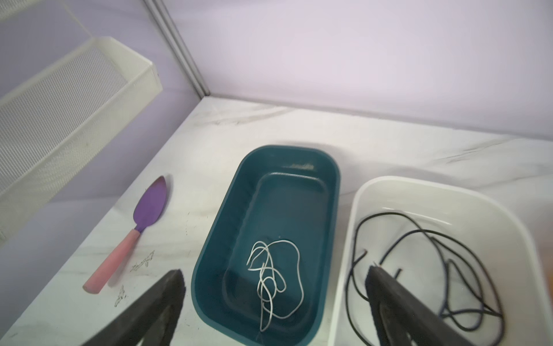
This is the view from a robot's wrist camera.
Operator: Fill the blank with right or left so the sentence is incorrect for the camera view: 'The gripper is not to the ___ of the purple trowel.'
Robot: right
Operator: Which side edge of the image is the purple trowel close to, right or left?
Robot: left
